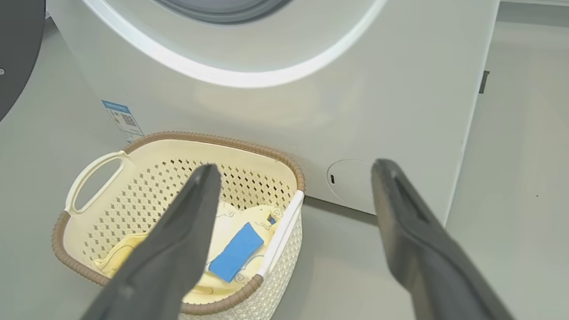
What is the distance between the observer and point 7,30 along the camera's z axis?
1.424ft

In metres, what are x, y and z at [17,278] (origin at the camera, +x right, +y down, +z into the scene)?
(-0.394, 0.174, 0.596)

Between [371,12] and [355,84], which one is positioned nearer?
[371,12]

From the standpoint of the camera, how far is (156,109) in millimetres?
593

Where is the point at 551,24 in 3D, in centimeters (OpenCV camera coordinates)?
(60.5, -30.5, 82.7)

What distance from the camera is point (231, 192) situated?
23.28 inches

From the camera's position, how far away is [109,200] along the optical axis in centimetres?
53.4

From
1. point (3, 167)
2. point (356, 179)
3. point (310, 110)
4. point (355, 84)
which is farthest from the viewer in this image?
point (3, 167)

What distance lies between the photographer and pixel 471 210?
1.797 ft

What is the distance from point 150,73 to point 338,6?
0.300 metres

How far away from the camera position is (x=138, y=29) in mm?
502

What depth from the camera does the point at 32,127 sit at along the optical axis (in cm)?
87.3

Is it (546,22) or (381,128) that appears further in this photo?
(546,22)

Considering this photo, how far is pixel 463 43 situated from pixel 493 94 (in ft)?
1.553

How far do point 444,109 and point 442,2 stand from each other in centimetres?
10.7

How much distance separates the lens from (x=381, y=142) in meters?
0.428

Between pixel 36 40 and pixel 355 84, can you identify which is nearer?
pixel 355 84

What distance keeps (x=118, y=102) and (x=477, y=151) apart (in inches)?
23.14

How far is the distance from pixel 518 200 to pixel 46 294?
0.679 metres

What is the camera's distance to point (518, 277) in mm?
474

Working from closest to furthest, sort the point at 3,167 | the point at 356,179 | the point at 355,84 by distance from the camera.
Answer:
the point at 355,84 → the point at 356,179 → the point at 3,167

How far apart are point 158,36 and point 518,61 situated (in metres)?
0.693

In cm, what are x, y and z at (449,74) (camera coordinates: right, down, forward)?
(14.4, -7.4, 33.0)
